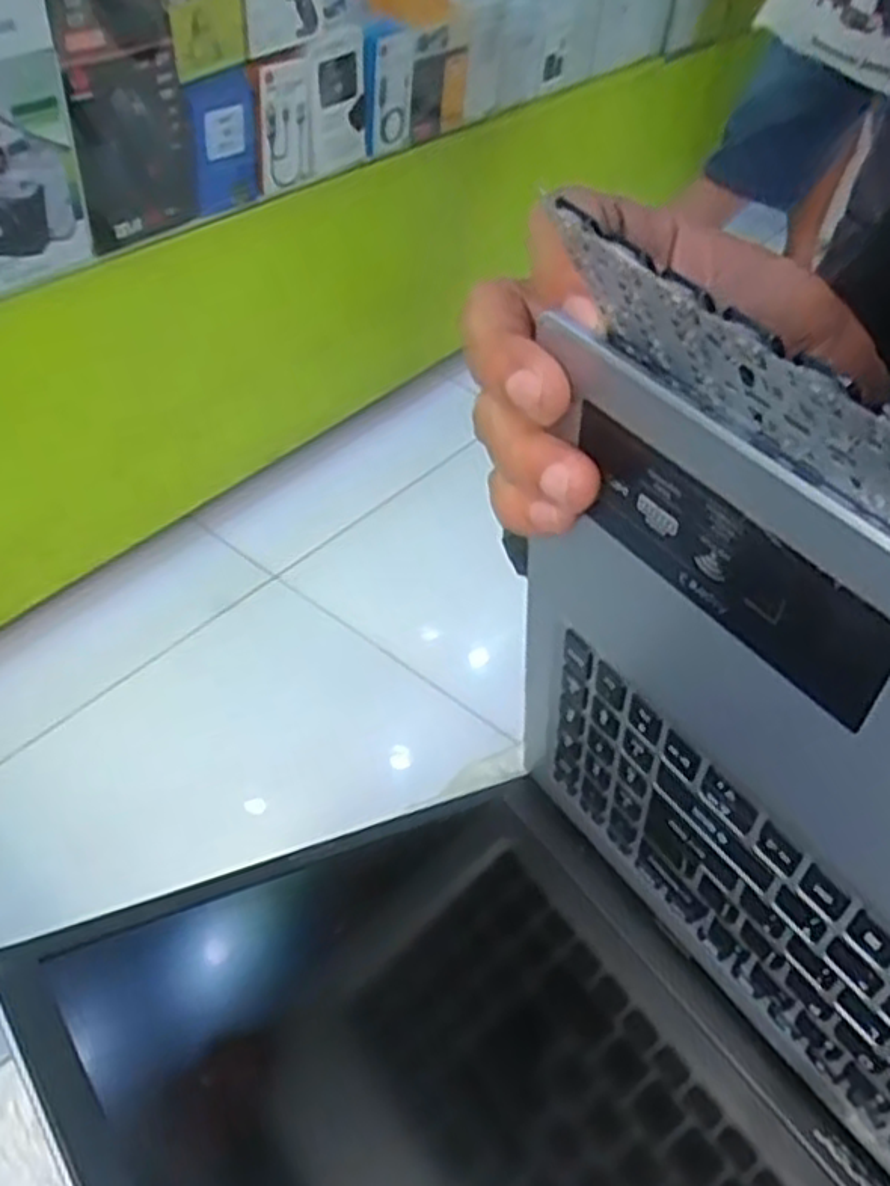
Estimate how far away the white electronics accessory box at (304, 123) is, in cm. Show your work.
Opposite edges: (357, 28), (265, 197)
True size ≈ 25.1 cm
Apparent size = √((357 − 265)² + (197 − 28)²) = 192 px
Focal length ≈ 940 px
Depth = focal length × true size ÷ apparent size = 940 × 25.1 ÷ 192 = 122.9 cm
